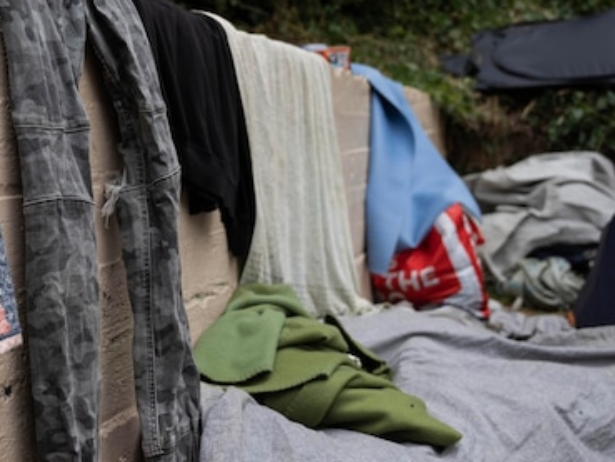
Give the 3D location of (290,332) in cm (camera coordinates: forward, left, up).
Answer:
(256, 5, -27)

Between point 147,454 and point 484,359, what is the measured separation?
1364 millimetres

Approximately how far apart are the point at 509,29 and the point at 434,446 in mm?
5020

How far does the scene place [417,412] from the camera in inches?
93.1

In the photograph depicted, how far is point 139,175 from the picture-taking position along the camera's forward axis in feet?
6.60

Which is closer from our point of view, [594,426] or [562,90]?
[594,426]

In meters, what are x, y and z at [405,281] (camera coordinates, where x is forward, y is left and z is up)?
(4.26, -0.42, -0.22)

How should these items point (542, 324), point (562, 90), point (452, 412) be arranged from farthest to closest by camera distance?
1. point (562, 90)
2. point (542, 324)
3. point (452, 412)

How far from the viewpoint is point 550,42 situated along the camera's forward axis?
6.56 meters

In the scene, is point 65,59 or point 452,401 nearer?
point 65,59

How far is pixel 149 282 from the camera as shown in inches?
78.8

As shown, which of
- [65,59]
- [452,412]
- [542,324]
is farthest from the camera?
[542,324]

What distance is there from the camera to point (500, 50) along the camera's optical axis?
6.59m

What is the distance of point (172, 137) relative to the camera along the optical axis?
2.22m

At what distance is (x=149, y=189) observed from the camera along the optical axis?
202 cm

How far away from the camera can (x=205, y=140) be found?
235 centimetres

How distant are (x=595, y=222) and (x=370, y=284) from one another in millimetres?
1757

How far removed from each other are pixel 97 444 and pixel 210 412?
1.54ft

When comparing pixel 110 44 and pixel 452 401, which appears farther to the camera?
pixel 452 401

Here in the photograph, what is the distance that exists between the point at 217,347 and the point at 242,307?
10.8 inches

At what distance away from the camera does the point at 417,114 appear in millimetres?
5603

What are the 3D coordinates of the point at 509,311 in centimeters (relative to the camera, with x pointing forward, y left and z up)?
(452, -91, -36)

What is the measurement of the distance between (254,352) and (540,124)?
4.42 metres
